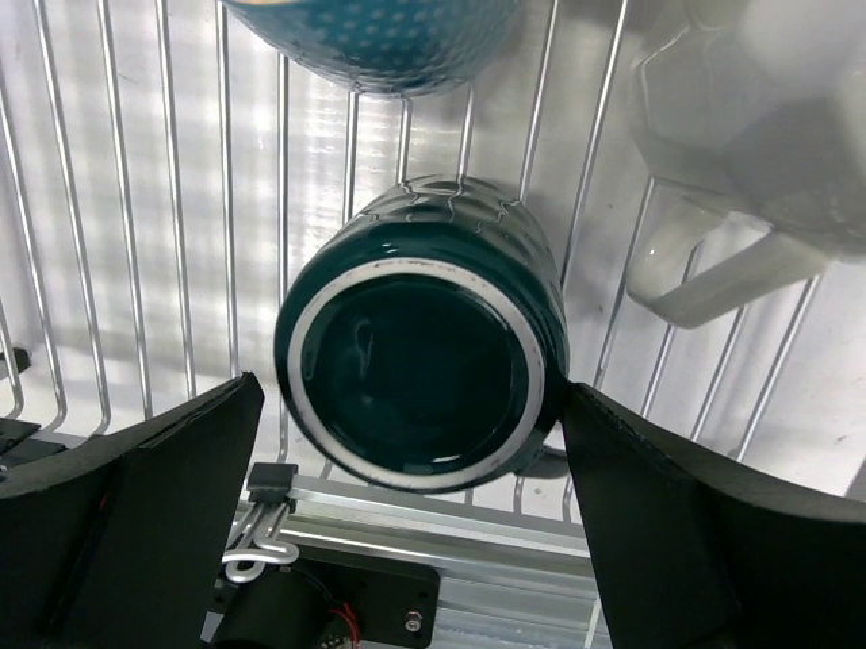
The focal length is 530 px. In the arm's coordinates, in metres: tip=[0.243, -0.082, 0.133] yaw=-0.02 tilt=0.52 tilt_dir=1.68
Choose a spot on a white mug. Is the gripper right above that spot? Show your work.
White mug: pixel (747, 93)
Going straight down, the gripper lands at: (410, 390)
Offset right in the picture ≈ 0.073 m
Offset up in the picture ≈ 0.076 m
Picture right, in the arm's axes = (cos(yaw), sin(yaw)) = (cos(-0.02), sin(-0.02)) = (1.000, -0.020)
Picture up, in the arm's axes = (-sin(yaw), cos(yaw)) = (0.020, 1.000)
Move = offset right · picture right + offset up · picture up = 0.073 · (1.000, -0.020) + 0.076 · (0.020, 1.000) = (0.075, 0.075) m
Target = tip + move = (0.243, -0.082) + (0.075, 0.075) = (0.318, -0.007) m
Length of the move = √(0.075² + 0.075²) = 0.106 m
Lined up (within 0.02 m)? 0.106 ≥ 0.02, so no
